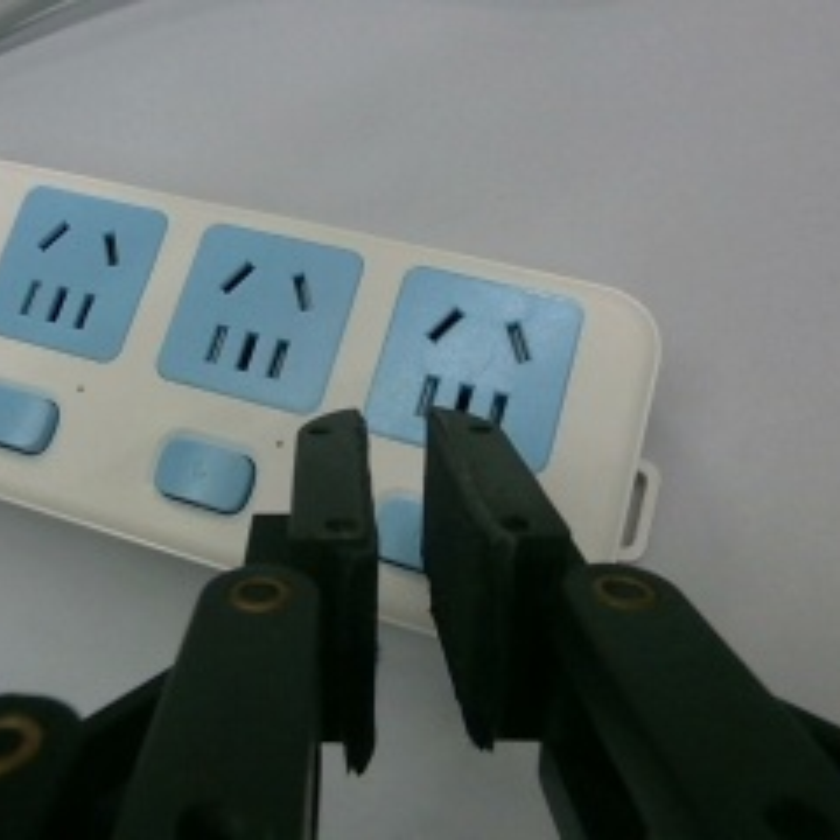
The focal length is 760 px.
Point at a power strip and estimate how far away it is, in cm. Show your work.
Position in the image: (99, 341)
Endpoints: (203, 562), (278, 217)
Apparent span = sqrt((278 - 203)^2 + (562 - 217)^2) = 353 px
True span: about 7.0 cm
Depth = focal length * true span / apparent span = 760 * 7.0 / 353 = 15.1 cm
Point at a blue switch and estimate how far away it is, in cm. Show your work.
Position in the image: (8, 411)
Endpoints: (1, 447), (20, 391)
Apparent span = sqrt((20 - 1)^2 + (447 - 391)^2) = 59 px
True span: about 1.2 cm
Depth = focal length * true span / apparent span = 760 * 1.2 / 59 = 15.5 cm
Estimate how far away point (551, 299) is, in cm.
14.2
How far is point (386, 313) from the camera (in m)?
0.146
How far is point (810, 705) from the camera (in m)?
0.145
